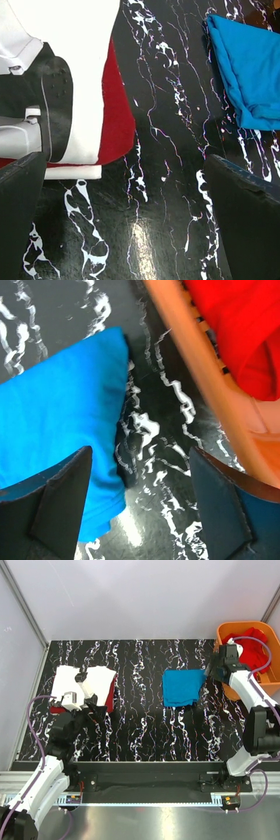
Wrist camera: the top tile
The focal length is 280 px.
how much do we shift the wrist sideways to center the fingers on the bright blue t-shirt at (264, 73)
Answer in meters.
right: 0.223 meters

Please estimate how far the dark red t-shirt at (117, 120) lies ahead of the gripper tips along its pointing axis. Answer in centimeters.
6.6 centimeters

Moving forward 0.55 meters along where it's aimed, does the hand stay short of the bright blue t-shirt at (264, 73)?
no

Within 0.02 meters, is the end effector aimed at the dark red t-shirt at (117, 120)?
no

